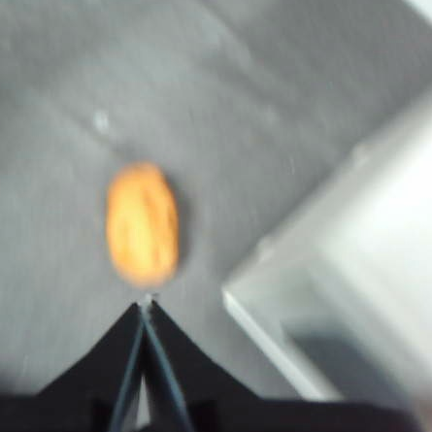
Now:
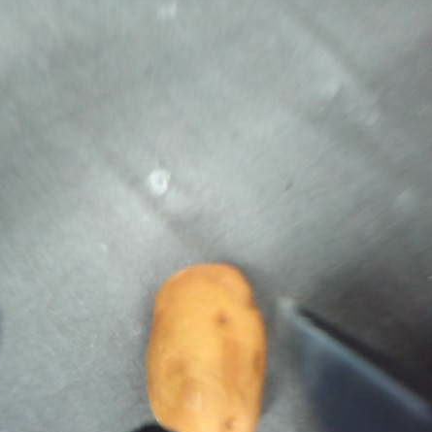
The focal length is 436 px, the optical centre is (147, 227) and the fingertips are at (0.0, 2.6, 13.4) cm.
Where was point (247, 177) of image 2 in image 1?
[162, 111]
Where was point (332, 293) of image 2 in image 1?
[223, 181]
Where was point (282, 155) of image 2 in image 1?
[185, 93]
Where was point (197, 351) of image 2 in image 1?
[133, 217]
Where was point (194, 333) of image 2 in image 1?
[132, 209]
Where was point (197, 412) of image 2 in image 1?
[138, 253]
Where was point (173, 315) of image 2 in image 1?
[119, 203]
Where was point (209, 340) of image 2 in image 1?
[141, 212]
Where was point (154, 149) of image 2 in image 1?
[96, 99]
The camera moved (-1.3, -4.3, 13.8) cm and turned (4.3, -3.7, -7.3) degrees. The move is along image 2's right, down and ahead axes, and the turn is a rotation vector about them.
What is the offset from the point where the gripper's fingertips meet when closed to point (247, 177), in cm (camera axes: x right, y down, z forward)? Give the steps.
Same point in image 1: (162, 111)
Lens distortion: small
Corrected for the turn = (162, 111) rotated by (-4.3, 3.7, 7.3) degrees = (202, 149)
Parallax in x = 202 - 247 = -45 px
Pixels from centre = 202 - 147 = 55 px
Depth = (focal length × move right - pixels from centre × move ahead) / parallax = (436 × (-1.3) - 55 × 13.8) / (-45) = (-566.8 - 759) / (-45) = -1325.8 / (-45) = 29.5 cm
Right of the camera = (x - centre x) × depth / focal length = (247 - 147) × 29.5 / 436 = 6.8 cm
Down from the camera = (y - centre y) × depth / focal length = (177 - 227) × 29.5 / 436 = -3.4 cm
From the fingertips = (right, down, depth) - fingertips = (6.8, -3.4, 29.5) - (0.0, 2.6, 13.4) = (6.8, -6.0, 16.1) cm
Between the fingers? no
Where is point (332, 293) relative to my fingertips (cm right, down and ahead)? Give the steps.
Same point in image 1: (223, 181)
Lens distortion: small
Corrected for the turn = (223, 181) rotated by (-4.3, 3.7, 7.3) degrees = (255, 225)
Parallax in x = 255 - 332 = -77 px
Pixels from centre = 255 - 147 = 108 px
Depth = (focal length × move right - pixels from centre × move ahead) / parallax = (436 × (-1.3) - 108 × 13.8) / (-77) = (-566.8 - 1490.4) / (-77) = -2057.2 / (-77) = 26.7 cm
Right of the camera = (x - centre x) × depth / focal length = (332 - 147) × 26.7 / 436 = 11.3 cm
Down from the camera = (y - centre y) × depth / focal length = (293 - 227) × 26.7 / 436 = 4.0 cm
From the fingertips = (right, down, depth) - fingertips = (11.3, 4.0, 26.7) - (0.0, 2.6, 13.4) = (11.3, 1.4, 13.3) cm
Between the fingers? no
